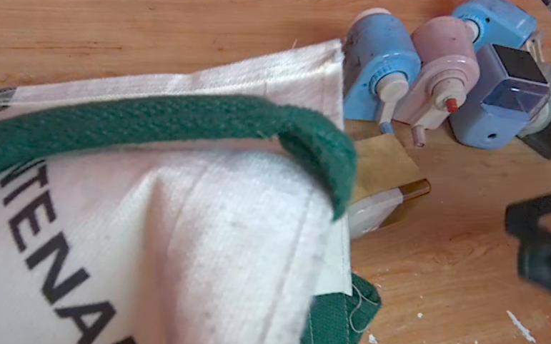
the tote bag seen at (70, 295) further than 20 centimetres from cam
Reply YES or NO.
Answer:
NO.
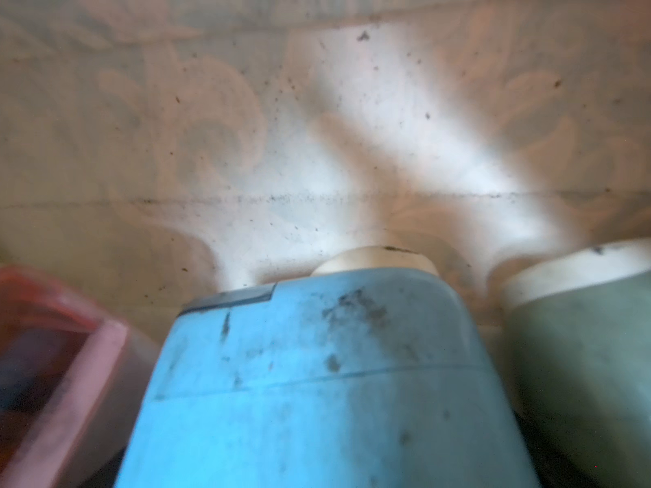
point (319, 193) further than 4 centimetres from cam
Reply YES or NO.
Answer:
YES.
